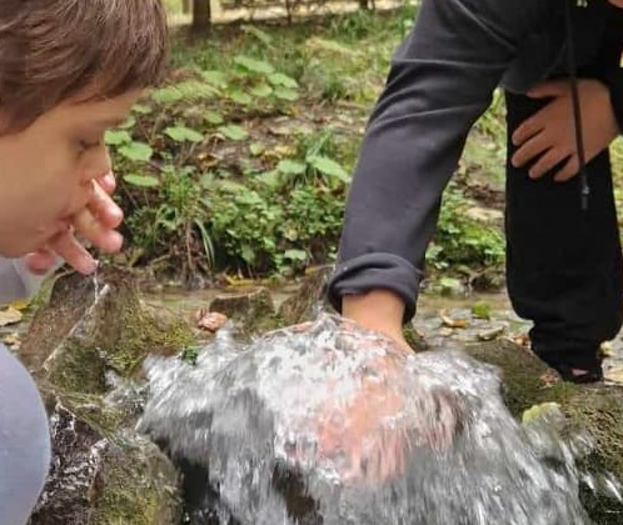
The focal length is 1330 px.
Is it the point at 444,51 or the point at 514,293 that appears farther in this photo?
the point at 514,293

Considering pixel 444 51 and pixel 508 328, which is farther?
pixel 508 328

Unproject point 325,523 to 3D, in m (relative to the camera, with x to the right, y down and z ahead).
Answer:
(0.02, 0.40, 2.09)

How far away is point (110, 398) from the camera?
8.32 ft

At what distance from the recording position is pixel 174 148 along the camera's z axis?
5.93 meters

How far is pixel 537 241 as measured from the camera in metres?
2.93

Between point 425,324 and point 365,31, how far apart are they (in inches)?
247

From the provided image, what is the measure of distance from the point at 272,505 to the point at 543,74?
1.14 m

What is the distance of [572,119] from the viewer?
278 centimetres

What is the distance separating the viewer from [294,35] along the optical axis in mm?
10293

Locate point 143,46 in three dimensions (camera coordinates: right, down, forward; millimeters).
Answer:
(-184, -236, 1442)

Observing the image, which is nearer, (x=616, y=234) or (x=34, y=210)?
(x=34, y=210)

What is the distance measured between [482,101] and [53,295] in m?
1.00

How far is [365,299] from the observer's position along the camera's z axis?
219cm

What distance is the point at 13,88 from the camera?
1.36 m

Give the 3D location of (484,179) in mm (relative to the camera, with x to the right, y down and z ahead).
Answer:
(785, -382, 6155)

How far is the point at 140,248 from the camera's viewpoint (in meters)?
5.23

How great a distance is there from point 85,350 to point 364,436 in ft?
2.63

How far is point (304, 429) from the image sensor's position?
2109 millimetres

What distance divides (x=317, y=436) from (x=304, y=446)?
0.04m

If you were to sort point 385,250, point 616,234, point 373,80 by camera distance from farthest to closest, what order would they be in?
point 373,80, point 616,234, point 385,250

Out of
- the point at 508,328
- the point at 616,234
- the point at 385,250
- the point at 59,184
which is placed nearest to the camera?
the point at 59,184

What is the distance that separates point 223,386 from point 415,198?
0.46 m
